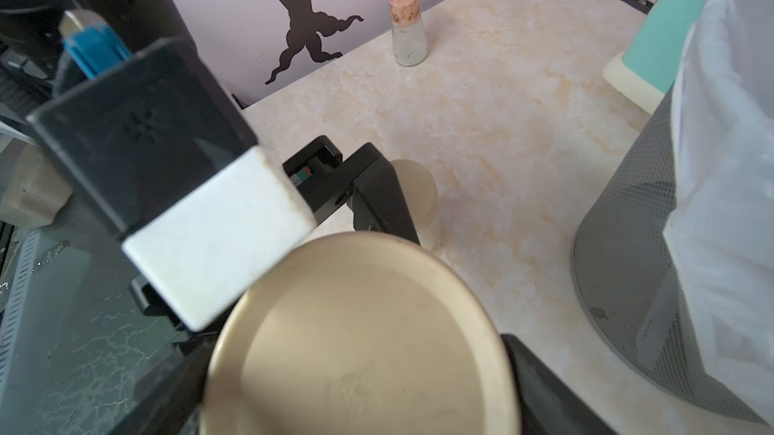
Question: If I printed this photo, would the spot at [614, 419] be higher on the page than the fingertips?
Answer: no

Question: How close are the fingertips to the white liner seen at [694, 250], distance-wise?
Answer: roughly 16.0 centimetres

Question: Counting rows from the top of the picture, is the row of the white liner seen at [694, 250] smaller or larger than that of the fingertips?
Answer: smaller

